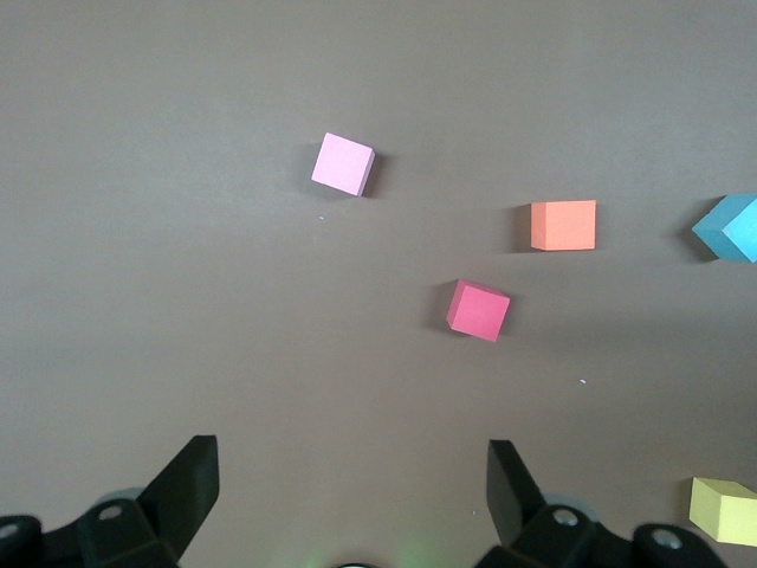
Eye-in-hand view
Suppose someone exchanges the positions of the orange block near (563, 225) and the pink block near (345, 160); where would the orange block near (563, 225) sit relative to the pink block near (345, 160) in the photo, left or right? Left.
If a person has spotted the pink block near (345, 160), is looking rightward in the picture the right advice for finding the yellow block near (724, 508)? Yes.
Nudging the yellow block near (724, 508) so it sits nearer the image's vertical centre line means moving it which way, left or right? Left.
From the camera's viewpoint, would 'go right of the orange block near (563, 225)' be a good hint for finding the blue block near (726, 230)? Yes.
